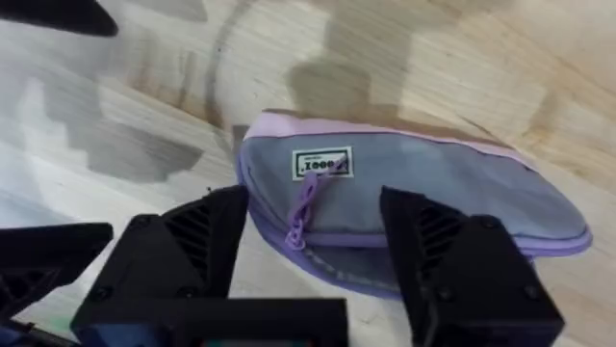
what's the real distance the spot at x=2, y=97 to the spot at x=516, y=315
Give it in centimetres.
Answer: 36.4 centimeters or so.
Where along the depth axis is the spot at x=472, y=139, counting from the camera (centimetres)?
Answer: Looks like 27.0 centimeters.
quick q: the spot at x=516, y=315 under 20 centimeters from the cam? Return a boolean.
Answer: true
